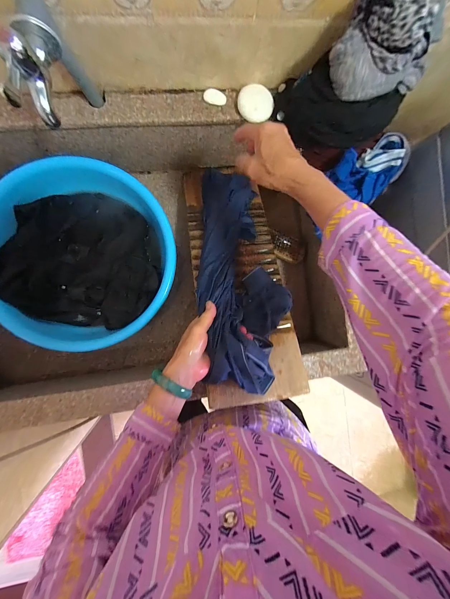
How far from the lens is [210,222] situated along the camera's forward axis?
0.482 metres

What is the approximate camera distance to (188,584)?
0.156 metres

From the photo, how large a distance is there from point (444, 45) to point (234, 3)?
34.5 centimetres

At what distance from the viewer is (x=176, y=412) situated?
1.054 feet

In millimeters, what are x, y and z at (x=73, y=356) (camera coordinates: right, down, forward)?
(-351, 132, 548)

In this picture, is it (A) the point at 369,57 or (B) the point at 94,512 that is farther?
(A) the point at 369,57

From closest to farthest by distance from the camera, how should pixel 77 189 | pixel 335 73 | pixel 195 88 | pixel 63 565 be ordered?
pixel 63 565 → pixel 335 73 → pixel 195 88 → pixel 77 189

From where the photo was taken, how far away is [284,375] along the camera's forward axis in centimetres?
40.7

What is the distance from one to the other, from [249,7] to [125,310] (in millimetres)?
477

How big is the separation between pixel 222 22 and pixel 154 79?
0.418 ft

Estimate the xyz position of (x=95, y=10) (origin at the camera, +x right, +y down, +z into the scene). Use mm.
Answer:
(-154, -343, 281)

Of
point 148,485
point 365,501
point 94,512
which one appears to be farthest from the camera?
point 148,485

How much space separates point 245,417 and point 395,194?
0.487 meters

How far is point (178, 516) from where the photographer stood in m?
0.215

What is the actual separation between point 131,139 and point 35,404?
1.608 feet

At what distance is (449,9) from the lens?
12.51 inches

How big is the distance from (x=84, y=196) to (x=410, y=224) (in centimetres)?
62.8

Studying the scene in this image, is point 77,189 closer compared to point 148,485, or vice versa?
point 148,485

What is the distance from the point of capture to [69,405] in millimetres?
390

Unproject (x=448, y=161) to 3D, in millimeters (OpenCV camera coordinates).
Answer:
(343, -211, 363)

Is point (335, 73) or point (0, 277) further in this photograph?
point (0, 277)

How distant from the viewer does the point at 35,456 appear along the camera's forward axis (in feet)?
1.934

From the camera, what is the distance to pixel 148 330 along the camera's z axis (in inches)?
22.54
